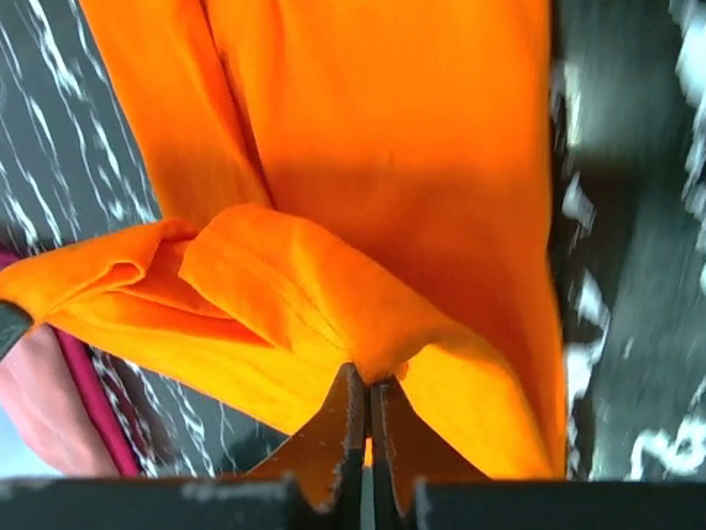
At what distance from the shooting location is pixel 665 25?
13.8 cm

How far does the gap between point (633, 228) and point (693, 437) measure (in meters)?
0.074

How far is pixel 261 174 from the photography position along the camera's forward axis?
0.245m

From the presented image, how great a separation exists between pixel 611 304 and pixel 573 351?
0.024 meters

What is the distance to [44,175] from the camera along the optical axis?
40.4 centimetres

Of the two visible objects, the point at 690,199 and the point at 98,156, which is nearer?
the point at 690,199

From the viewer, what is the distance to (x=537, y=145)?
168 mm

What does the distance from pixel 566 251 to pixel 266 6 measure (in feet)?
0.436

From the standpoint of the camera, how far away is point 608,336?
182 mm

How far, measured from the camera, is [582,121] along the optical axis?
0.160m

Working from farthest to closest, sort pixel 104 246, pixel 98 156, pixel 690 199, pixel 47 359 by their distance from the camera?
pixel 47 359, pixel 98 156, pixel 104 246, pixel 690 199

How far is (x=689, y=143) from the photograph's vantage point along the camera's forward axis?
5.70 inches

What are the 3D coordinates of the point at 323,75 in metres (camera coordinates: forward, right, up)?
(0.204, -0.010, 0.066)

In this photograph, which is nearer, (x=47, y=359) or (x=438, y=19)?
(x=438, y=19)

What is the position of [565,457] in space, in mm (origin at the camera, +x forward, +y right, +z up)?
(208, 80, -73)

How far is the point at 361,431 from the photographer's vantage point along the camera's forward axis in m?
0.098

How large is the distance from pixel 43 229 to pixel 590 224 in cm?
41.9

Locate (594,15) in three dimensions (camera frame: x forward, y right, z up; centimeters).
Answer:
(14.7, 6.2, 6.4)

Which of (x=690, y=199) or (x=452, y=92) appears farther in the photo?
(x=452, y=92)

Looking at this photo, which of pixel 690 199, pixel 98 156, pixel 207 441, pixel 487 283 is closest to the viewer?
pixel 690 199

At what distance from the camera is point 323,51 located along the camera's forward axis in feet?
0.656

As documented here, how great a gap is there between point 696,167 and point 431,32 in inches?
3.30

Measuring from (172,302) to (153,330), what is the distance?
0.016m
